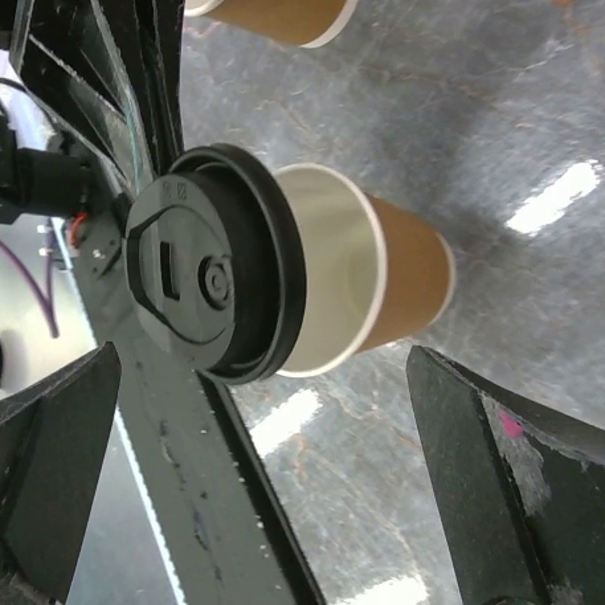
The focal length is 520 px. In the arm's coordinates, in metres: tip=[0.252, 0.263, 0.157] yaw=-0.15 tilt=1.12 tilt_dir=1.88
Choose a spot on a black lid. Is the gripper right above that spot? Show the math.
Black lid: at (216, 273)
Where the gripper would land: (369, 352)
Error right in the picture ≈ -0.024 m
Error up in the picture ≈ 0.028 m
Picture right, in the arm's axes = (cos(yaw), sin(yaw)) = (cos(-0.15), sin(-0.15)) = (0.989, -0.149)
Picture up, in the arm's axes = (-sin(yaw), cos(yaw)) = (0.149, 0.989)
Move = error right × picture right + error up × picture up = -0.024 × (0.989, -0.149) + 0.028 × (0.149, 0.989) = (-0.020, 0.031) m
Target = tip + move = (0.252, 0.263) + (-0.020, 0.031) = (0.232, 0.294) m
Length of the move = √((-0.020)² + 0.031²) = 0.037 m
Lined up (within 0.02 m)? 0.037 ≥ 0.02, so no
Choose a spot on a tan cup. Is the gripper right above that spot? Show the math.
Tan cup: at (302, 8)
Where the gripper would land: (369, 352)
Error right in the picture ≈ -0.064 m
Error up in the picture ≈ 0.184 m
Picture right, in the arm's axes = (cos(yaw), sin(yaw)) = (cos(-0.15), sin(-0.15)) = (0.989, -0.149)
Picture up, in the arm's axes = (-sin(yaw), cos(yaw)) = (0.149, 0.989)
Move = error right × picture right + error up × picture up = -0.064 × (0.989, -0.149) + 0.184 × (0.149, 0.989) = (-0.036, 0.192) m
Target = tip + move = (0.252, 0.263) + (-0.036, 0.192) = (0.216, 0.455) m
Length of the move = √((-0.036)² + 0.192²) = 0.195 m
Lined up (within 0.02 m)? 0.195 ≥ 0.02, so no
